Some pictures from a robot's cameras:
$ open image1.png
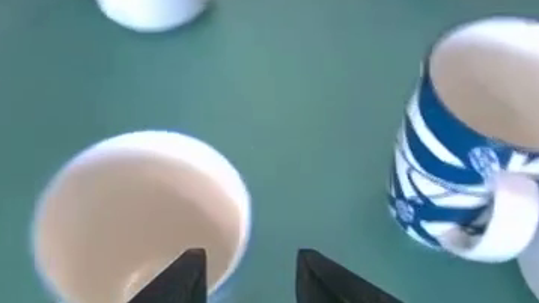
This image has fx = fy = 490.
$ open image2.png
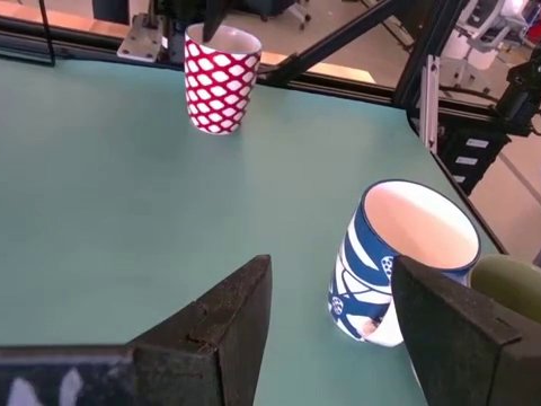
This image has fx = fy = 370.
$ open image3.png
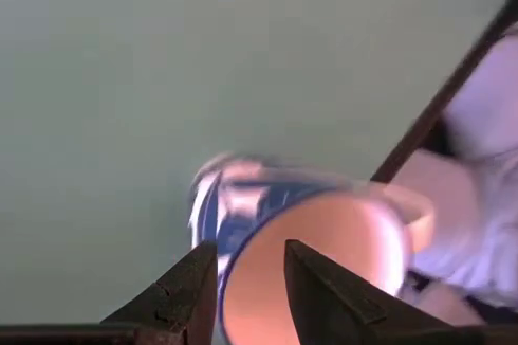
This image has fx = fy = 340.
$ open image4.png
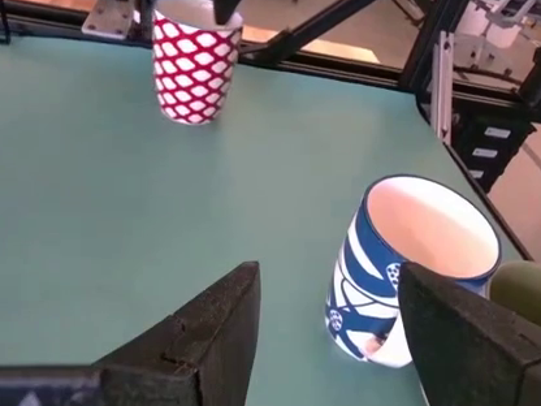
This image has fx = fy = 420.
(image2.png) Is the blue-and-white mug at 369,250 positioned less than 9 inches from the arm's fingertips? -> Yes.
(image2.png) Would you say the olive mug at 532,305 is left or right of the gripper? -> Right.
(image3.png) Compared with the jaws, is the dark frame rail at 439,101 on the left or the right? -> Right.
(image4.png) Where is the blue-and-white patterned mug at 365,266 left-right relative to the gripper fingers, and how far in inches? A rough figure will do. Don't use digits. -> Right by one inch.
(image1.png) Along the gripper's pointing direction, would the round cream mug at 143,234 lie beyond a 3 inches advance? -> Yes.
